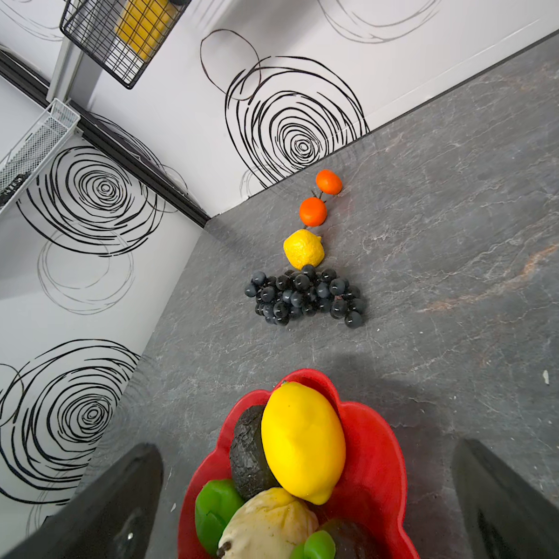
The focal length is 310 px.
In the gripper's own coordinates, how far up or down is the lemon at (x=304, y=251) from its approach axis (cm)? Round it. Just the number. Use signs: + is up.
-7
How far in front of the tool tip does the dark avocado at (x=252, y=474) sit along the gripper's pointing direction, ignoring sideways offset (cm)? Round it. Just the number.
11
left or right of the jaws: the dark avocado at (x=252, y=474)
left
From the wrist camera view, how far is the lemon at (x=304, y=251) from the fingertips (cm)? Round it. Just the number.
34
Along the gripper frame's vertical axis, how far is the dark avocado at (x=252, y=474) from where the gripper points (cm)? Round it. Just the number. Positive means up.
-18
